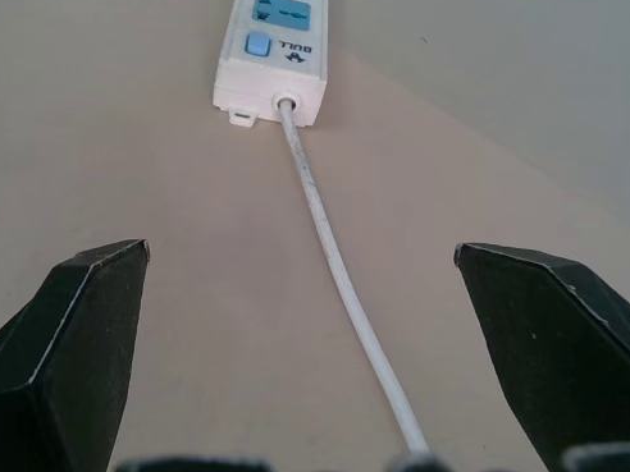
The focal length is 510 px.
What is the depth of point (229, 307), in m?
0.214
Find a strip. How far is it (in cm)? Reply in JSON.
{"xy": [277, 21], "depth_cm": 28.5}
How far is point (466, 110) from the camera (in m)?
0.334
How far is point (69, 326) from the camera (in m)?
0.065
